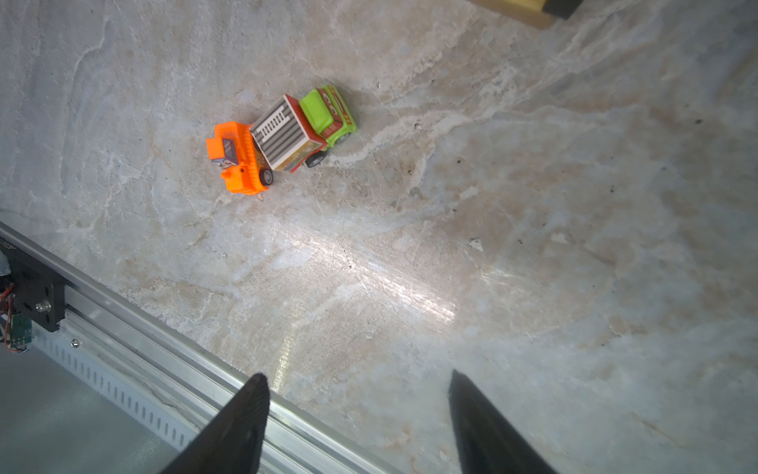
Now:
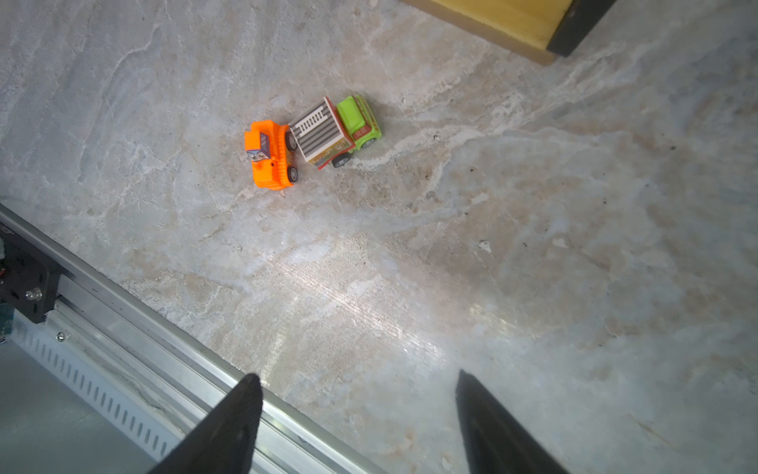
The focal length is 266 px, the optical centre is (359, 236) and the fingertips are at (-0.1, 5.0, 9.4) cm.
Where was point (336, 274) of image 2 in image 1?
[322, 278]
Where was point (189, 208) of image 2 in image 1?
[171, 217]
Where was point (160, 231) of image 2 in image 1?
[147, 241]
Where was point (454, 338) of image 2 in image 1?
[446, 339]
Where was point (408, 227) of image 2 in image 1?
[392, 227]
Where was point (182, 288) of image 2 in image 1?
[176, 296]
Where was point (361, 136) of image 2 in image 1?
[332, 133]
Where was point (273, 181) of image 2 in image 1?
[245, 188]
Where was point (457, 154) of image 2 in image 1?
[441, 144]
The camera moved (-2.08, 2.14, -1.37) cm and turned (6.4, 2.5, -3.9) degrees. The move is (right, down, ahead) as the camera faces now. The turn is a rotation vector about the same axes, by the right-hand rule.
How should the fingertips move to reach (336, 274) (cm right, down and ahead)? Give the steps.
In image 1: (322, 278)
Lens distortion: small
With the camera's turn undone = (322, 278) rotated by (-6.4, -2.5, 3.9) degrees = (305, 306)
Shift in y = 306 - 274 = 32 px
Pixels from centre = 306 - 236 = 70 px
Depth = (focal length * move down - pixels from centre * move ahead) / shift = (266 * 2.14 - 70 * (-1.37)) / 32 = (569.24 - (-95.9)) / 32 = 665.14 / 32 = 20.8 cm
Right of the camera ≈ -1.8 cm
Down from the camera ≈ 2.7 cm
From the fingertips = (right, down, depth) - fingertips = (-1.8, 2.7, 20.8) - (-0.1, 5.0, 9.4) = (-1.7, -2.3, 11.4) cm
If I closed now, would that point be between the fingertips? no
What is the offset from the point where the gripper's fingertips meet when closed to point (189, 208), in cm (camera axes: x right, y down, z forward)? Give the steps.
In image 1: (171, 217)
Lens distortion: small
With the camera's turn undone = (171, 217) rotated by (-6.4, -2.5, 3.9) degrees = (155, 233)
Shift in x = 155 - 189 = -34 px
Pixels from centre = 155 - 359 = -204 px
Depth = (focal length * move right - pixels from centre * move ahead) / shift = (266 * (-2.08) - (-204) * (-1.37)) / (-34) = (-553.28 - 279.48) / (-34) = -832.76 / (-34) = 24.5 cm
Right of the camera ≈ -15.6 cm
Down from the camera ≈ -2.4 cm
From the fingertips = (right, down, depth) - fingertips = (-15.6, -2.4, 24.5) - (-0.1, 5.0, 9.4) = (-15.5, -7.4, 15.1) cm
If I closed now, would that point be between the fingertips? no
